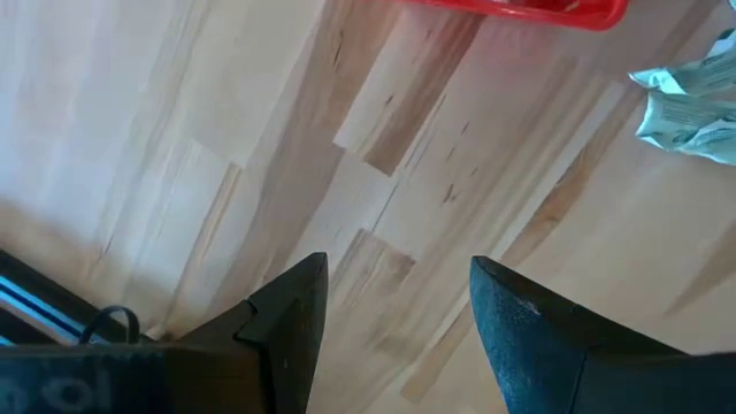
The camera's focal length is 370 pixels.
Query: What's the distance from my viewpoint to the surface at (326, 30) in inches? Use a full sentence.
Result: The surface at (326, 30) sits 8.8 inches from the camera.
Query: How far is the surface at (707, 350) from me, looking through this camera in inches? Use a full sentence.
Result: Looking through the camera, the surface at (707, 350) is about 9.0 inches away.
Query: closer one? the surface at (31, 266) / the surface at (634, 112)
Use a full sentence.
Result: The nearer to the camera, of the surface at (31, 266) and the surface at (634, 112), is the surface at (634, 112).
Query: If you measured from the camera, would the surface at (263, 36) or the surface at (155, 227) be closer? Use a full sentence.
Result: Of the surface at (155, 227) and the surface at (263, 36), the one nearer the lens is the surface at (263, 36).
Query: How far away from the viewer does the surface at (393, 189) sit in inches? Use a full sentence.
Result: The camera sees the surface at (393, 189) at a depth of 9.4 inches.
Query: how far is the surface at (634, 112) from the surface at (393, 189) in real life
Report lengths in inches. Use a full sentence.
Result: The straight-line distance between the surface at (393, 189) and the surface at (634, 112) is 5.6 inches.
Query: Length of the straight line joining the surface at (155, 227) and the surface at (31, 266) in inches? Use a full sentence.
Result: The 3D distance between the surface at (155, 227) and the surface at (31, 266) comes to 5.0 inches.
